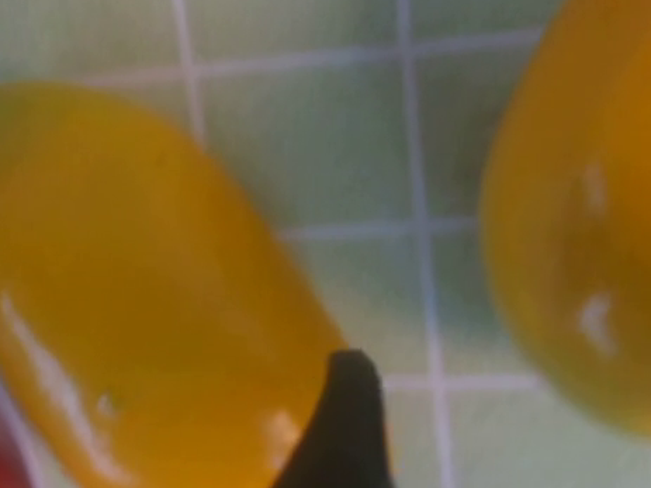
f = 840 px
[INFO] nearest to cam (the spot at pixel (577, 132)|the spot at pixel (232, 114)): The spot at pixel (577, 132).
[INFO] nearest to cam (the spot at pixel (266, 447)|the spot at pixel (407, 260)): The spot at pixel (266, 447).
[INFO] nearest to cam (the spot at pixel (497, 442)|the spot at pixel (338, 404)): The spot at pixel (338, 404).
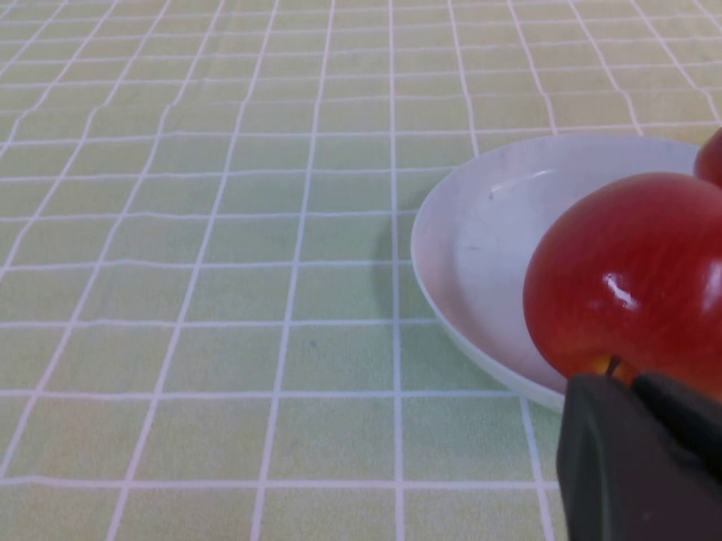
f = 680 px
[INFO] nearest to cam (the spot at pixel (273, 206)|the spot at pixel (37, 67)): The spot at pixel (273, 206).
[INFO] nearest to cam (the spot at pixel (247, 153)|the spot at pixel (341, 333)): The spot at pixel (341, 333).
[INFO] nearest to cam (the spot at pixel (320, 71)|the spot at pixel (41, 244)): The spot at pixel (41, 244).
